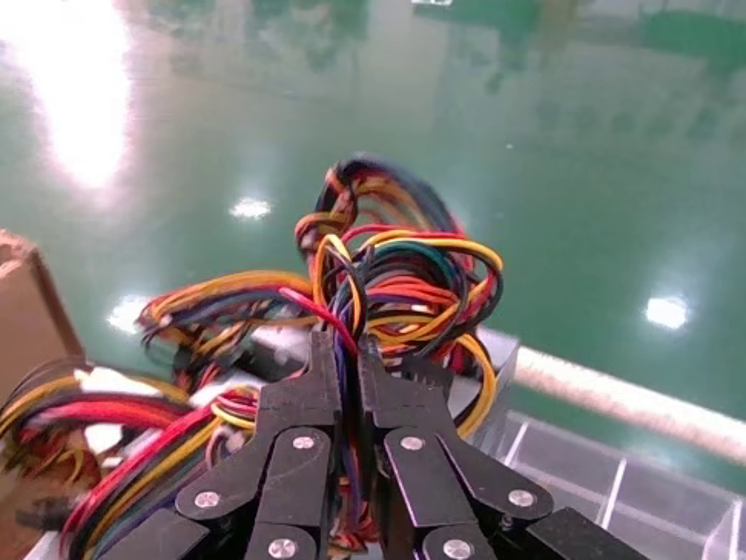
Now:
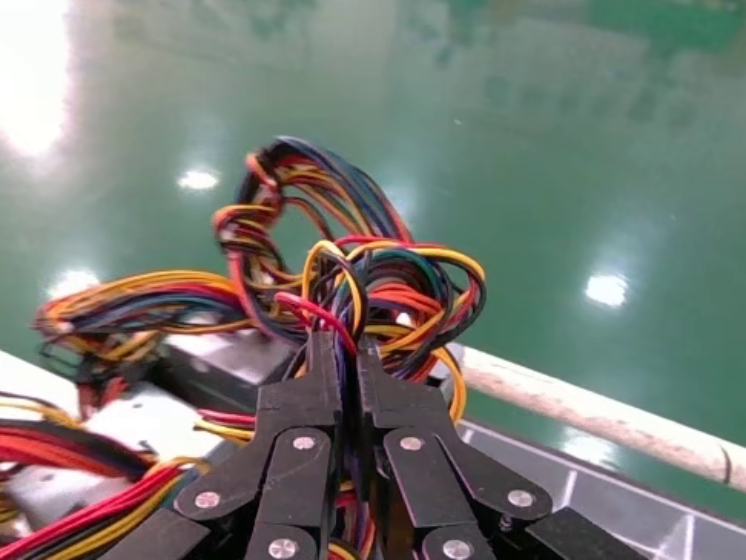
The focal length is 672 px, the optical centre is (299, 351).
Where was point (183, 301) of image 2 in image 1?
[266, 298]
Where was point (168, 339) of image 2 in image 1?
[253, 332]
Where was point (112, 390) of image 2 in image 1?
[204, 376]
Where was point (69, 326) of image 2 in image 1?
[169, 319]
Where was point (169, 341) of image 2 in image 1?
[254, 334]
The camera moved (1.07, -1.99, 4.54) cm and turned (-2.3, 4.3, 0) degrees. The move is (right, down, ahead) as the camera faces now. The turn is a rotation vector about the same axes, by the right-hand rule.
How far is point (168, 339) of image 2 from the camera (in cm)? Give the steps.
Match in image 1: (253, 332)
Lens distortion: small
With the camera's turn undone = (253, 332) rotated by (2.3, -4.3, 0) degrees = (202, 305)
Disparity in x = 202 - 168 = 34 px
Pixels from centre = 202 - 299 = -97 px
Depth = (focal length * move right - pixels from centre * move ahead) / disparity = (672 * 1.07 - (-97) * 4.54) / 34 = (719.04 - (-440.38)) / 34 = 1159.42 / 34 = 34.1 cm
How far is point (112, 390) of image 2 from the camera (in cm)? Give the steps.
Match in image 1: (204, 376)
Lens distortion: small
With the camera's turn undone = (204, 376) rotated by (2.3, -4.3, 0) degrees = (152, 349)
Disparity in y = 349 - 390 = -41 px
Pixels from centre = 349 - 351 = -2 px
Depth = (focal length * move down - pixels from centre * move ahead) / disparity = (672 * (-1.99) - (-2) * 4.54) / (-41) = (-1337.28 - (-9.08)) / (-41) = -1328.2 / (-41) = 32.4 cm
